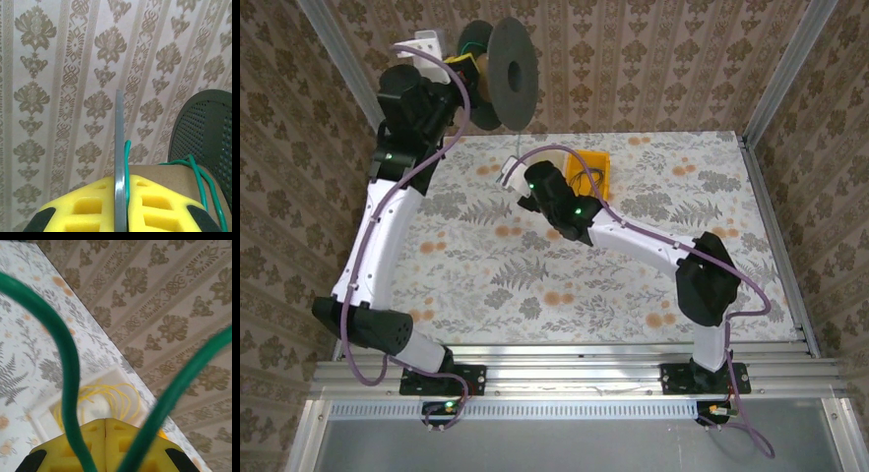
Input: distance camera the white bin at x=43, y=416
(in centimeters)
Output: 27.3 centimetres
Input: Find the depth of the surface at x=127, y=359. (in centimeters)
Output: 53.4 centimetres
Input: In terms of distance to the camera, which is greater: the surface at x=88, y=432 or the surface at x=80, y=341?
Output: The surface at x=80, y=341
